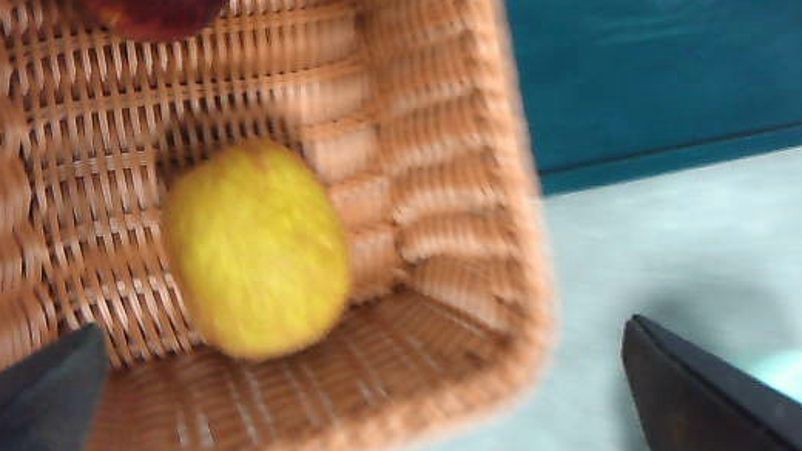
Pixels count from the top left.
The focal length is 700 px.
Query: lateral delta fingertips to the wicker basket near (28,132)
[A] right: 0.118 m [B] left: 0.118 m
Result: [B]
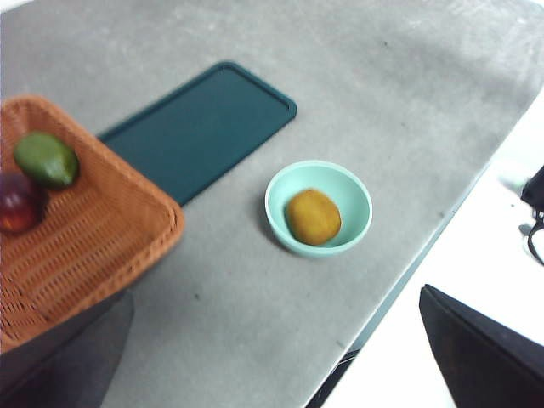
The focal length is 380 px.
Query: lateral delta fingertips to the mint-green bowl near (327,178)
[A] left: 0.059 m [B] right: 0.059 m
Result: [B]
